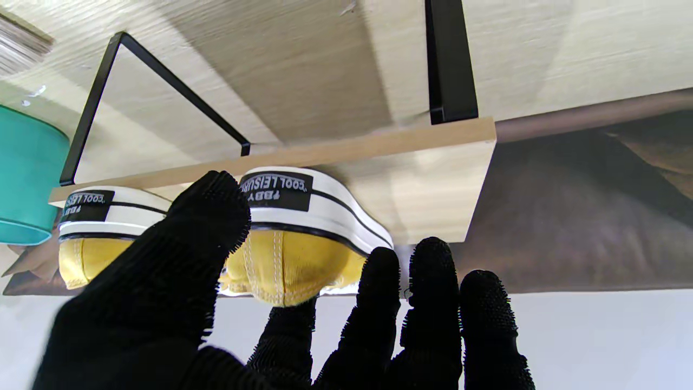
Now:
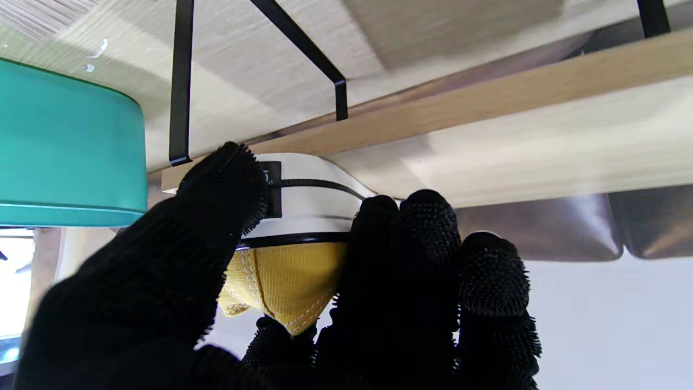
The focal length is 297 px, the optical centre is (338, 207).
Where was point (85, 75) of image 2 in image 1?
[21, 107]
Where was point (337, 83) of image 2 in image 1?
[243, 145]
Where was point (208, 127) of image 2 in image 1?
[133, 164]
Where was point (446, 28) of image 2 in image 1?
[315, 119]
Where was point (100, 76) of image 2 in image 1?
[35, 110]
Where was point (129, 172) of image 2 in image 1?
[39, 193]
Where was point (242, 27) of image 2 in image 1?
[161, 95]
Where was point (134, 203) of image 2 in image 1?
[36, 220]
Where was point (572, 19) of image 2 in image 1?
[399, 127]
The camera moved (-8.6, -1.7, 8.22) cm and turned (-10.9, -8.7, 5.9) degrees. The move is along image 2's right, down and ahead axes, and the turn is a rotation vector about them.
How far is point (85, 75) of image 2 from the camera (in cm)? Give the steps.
Match in image 1: (21, 107)
Lens distortion: too large to triangulate
Estimated depth ≈ 31.7 cm
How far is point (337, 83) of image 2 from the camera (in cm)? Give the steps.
Match in image 1: (243, 145)
Lens distortion: small
Corrected for the turn = (243, 145) rotated by (10.9, 8.7, -5.9) degrees = (278, 95)
Parallax in x = 278 - 337 = -59 px
Pixels from centre = 278 - 338 = -60 px
Depth = (focal length · move right - pixels from centre · move ahead) / parallax = (297 · (-8.6) - (-60) · 8.22) / (-59) = (-2554.2 - (-493.2)) / (-59) = -2061 / (-59) = 34.9 cm
